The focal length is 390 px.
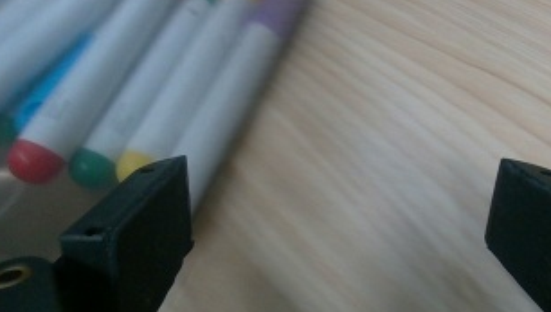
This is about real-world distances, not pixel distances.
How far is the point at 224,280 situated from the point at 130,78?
0.081 m

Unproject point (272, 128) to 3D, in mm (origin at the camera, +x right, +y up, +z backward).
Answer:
(-1, 10, -152)

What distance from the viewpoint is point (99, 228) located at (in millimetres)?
64

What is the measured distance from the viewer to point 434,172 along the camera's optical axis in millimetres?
131

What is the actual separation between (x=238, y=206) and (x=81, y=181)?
0.176 ft

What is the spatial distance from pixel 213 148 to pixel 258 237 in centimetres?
3.5

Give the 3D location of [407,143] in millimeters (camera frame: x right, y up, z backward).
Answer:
(48, 5, -139)

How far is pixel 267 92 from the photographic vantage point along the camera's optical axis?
163 mm

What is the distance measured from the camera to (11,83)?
14.2cm

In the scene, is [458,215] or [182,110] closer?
[458,215]

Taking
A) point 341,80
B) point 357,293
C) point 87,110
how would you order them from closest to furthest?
point 357,293, point 87,110, point 341,80

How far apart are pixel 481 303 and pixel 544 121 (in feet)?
0.235

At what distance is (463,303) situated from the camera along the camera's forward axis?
4.25 inches

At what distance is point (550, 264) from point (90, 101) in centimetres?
14.1

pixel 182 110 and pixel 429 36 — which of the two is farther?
pixel 429 36

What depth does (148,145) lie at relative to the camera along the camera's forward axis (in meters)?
0.134

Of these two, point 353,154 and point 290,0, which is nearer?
point 353,154

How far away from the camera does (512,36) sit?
0.515 feet

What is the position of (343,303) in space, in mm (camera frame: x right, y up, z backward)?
(20, -44, -114)

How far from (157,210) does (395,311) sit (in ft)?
0.246

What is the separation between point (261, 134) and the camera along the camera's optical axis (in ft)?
0.499

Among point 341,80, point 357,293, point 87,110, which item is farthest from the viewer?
point 341,80

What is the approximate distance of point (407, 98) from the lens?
15.0cm
